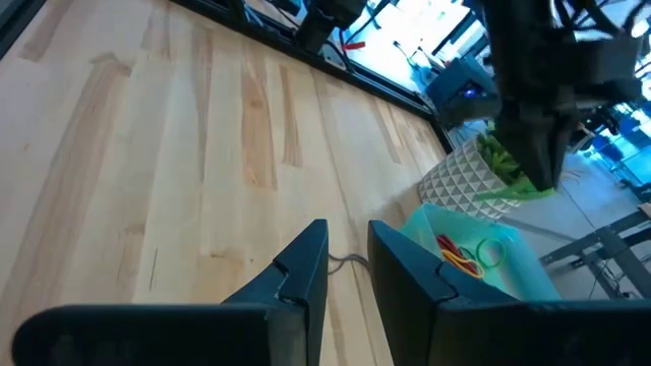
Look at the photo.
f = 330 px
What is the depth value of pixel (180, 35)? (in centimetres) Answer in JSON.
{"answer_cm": 47.0}

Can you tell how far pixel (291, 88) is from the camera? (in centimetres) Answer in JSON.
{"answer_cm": 55.2}

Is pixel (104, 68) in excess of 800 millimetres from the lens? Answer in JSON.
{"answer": false}

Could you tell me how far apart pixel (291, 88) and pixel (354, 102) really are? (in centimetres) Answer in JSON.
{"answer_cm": 15.1}

